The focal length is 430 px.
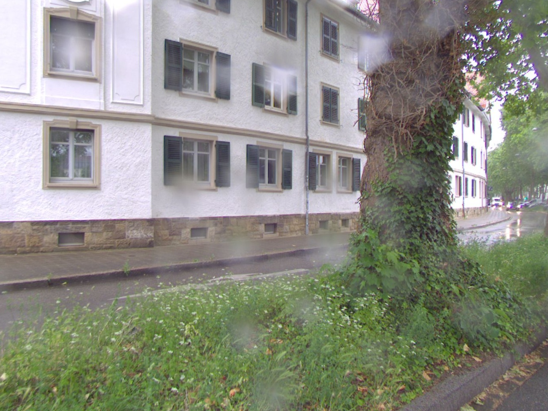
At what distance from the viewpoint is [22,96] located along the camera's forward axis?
10.7 meters

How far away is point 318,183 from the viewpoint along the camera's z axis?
19348 mm

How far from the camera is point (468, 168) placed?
125ft

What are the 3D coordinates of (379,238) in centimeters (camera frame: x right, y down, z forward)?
(106, 33, 448)

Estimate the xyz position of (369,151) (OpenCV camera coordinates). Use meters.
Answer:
(1.15, -0.62, 5.28)

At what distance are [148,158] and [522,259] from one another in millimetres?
9502

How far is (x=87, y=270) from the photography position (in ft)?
28.2

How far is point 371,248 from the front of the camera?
14.8ft

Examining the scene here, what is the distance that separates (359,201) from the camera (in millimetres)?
5281

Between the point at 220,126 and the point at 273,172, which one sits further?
the point at 273,172

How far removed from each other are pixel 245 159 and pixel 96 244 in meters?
6.01

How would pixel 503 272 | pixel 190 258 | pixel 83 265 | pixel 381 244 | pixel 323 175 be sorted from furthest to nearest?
1. pixel 323 175
2. pixel 190 258
3. pixel 83 265
4. pixel 503 272
5. pixel 381 244

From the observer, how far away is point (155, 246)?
12.5 m

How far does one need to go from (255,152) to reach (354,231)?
10718 millimetres

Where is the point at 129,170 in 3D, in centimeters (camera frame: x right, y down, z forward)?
(-427, -99, 1218)

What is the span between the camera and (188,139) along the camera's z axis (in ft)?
45.4

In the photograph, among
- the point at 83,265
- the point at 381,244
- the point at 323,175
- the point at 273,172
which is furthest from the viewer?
the point at 323,175

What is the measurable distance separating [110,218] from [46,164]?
222 centimetres

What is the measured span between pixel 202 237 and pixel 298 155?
572 centimetres

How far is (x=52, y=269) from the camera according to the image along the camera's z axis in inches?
339

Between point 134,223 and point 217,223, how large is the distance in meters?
3.08

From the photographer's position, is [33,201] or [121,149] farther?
[121,149]

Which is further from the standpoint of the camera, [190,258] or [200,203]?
[200,203]
